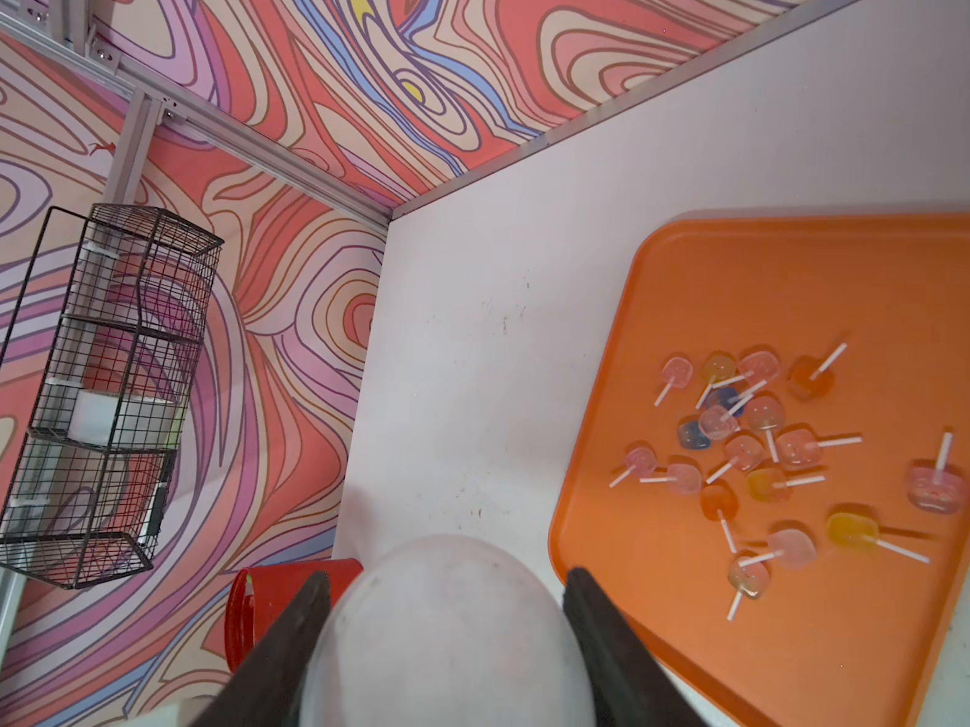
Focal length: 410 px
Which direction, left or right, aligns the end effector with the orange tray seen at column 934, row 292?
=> right
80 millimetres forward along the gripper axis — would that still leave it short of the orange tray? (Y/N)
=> Y
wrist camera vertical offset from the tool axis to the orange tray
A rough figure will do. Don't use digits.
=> up eleven millimetres
